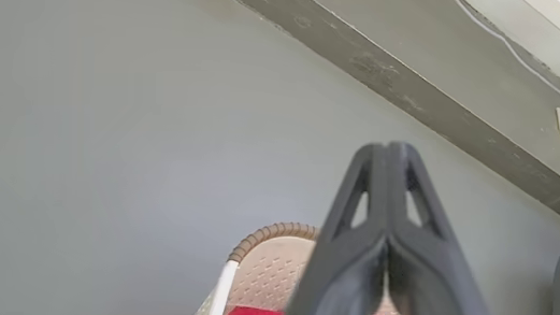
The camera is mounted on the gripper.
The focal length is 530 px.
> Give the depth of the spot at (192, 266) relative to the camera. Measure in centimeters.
about 55 centimetres
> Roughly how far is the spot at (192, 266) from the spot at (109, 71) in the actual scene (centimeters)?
about 24 centimetres
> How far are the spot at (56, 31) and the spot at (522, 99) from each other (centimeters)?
about 76 centimetres
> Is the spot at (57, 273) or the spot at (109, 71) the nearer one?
the spot at (57, 273)
